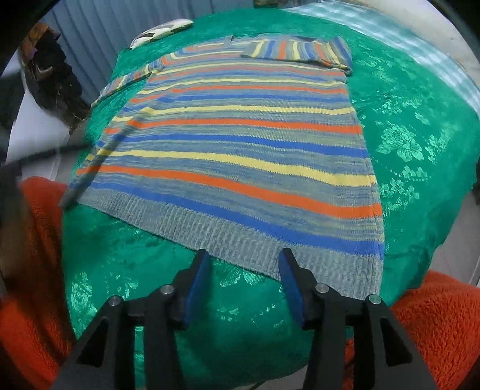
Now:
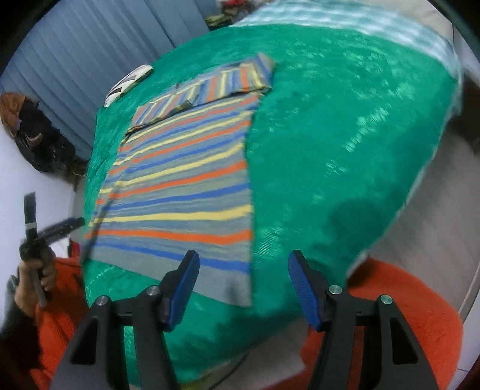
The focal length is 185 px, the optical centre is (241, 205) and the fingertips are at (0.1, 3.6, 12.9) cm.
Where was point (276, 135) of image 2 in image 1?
[379, 115]
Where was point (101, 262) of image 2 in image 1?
[97, 211]
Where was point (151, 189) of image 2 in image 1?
[203, 123]
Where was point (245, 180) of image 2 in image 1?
[363, 146]
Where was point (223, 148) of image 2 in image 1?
[322, 104]
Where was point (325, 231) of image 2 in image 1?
[433, 223]
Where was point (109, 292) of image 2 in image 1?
[111, 263]
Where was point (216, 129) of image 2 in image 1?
[301, 84]
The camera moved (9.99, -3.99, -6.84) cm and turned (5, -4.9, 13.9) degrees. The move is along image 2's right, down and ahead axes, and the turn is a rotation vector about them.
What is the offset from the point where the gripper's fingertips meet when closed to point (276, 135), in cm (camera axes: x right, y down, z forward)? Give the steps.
In image 1: (379, 115)
Lens distortion: too large to triangulate
Depth by eye ~ 21.6 cm
Right of the camera ~ 4.4 cm
Down from the camera ~ -8.7 cm
Offset = (right, down, depth) - fingertips = (4.4, -8.7, 21.6) - (0.1, 3.6, 12.9) = (4.3, -12.3, 8.7) cm
Between the fingers? no
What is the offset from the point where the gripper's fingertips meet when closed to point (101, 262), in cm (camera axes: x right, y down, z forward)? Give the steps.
In image 1: (97, 211)
Lens distortion: too large to triangulate
Depth by eye ~ 23.5 cm
Right of the camera ~ -23.8 cm
Down from the camera ~ 9.8 cm
Offset = (right, down, depth) - fingertips = (-23.8, 9.8, 23.5) - (0.1, 3.6, 12.9) = (-23.9, 6.2, 10.6) cm
Between the fingers? no
